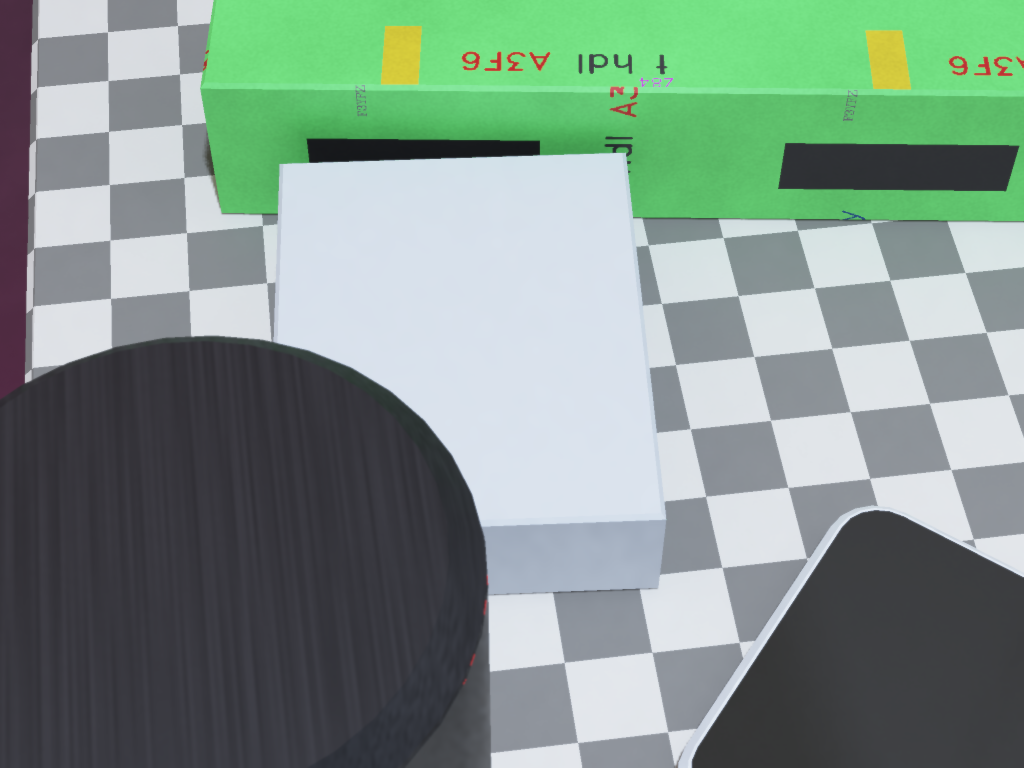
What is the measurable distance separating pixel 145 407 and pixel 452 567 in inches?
1.58

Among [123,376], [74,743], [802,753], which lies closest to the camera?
[74,743]

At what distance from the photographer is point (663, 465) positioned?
14.36 inches

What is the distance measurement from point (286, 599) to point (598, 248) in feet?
0.561

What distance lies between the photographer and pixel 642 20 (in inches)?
15.10

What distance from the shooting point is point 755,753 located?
32.1 cm

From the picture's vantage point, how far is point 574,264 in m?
0.363

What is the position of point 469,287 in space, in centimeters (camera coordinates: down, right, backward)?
(-1.8, -0.8, -36.0)

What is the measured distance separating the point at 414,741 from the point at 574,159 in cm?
19.7

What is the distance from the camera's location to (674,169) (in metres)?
0.389

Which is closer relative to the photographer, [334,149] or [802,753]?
[802,753]

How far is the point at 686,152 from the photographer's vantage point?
1.264 feet

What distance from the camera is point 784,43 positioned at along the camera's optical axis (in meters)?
0.380

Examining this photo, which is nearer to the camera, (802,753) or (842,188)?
(802,753)

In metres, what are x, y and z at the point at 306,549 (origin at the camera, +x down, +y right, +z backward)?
(0.018, -0.022, -0.210)

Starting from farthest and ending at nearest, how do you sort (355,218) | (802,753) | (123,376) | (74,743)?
1. (355,218)
2. (802,753)
3. (123,376)
4. (74,743)

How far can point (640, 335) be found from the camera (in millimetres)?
353

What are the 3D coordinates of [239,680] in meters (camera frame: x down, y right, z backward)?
(0.030, -0.028, -0.200)

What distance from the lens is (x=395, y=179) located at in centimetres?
37.6

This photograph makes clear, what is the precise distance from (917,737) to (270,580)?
15.1cm

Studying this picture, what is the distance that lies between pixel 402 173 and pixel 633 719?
0.372 feet

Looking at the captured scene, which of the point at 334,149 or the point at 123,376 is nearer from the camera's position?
the point at 123,376

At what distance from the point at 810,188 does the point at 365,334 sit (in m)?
0.099
